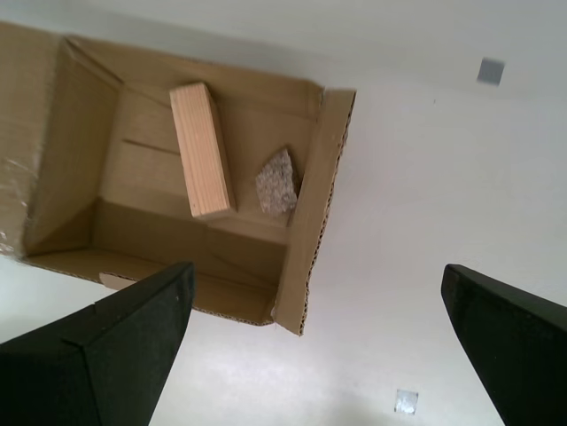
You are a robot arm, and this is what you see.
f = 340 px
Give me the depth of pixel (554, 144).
About 37.1 cm
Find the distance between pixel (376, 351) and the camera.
About 38.1 cm
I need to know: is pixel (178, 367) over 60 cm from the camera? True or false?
False
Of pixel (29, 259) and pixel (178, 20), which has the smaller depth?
Pixel (29, 259)
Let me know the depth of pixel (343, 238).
About 38.5 cm
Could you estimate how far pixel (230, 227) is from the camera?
About 38.1 cm
